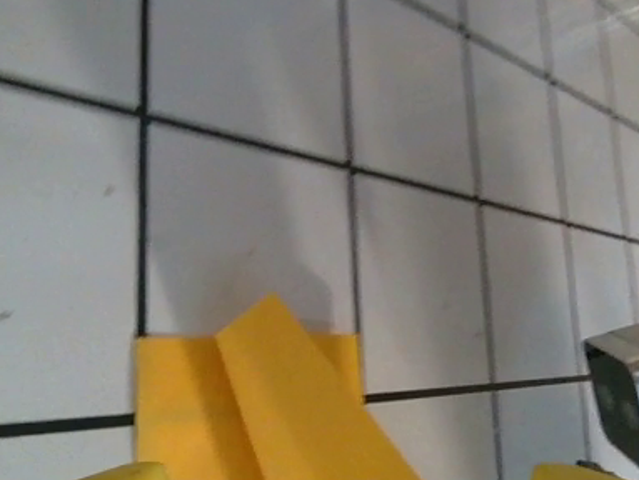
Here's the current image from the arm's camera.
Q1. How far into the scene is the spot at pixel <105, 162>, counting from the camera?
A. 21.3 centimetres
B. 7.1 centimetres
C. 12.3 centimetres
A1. A

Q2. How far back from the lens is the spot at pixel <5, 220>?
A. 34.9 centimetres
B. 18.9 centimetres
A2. B

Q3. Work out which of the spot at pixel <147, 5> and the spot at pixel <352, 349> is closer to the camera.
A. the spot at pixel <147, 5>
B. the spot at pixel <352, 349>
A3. A

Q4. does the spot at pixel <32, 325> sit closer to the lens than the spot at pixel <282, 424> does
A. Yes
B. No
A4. A

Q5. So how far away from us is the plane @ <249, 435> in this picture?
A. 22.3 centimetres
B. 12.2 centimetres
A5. A

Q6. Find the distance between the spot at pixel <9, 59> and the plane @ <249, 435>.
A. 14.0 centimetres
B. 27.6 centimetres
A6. A

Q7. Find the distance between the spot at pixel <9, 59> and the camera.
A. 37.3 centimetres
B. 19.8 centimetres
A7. B

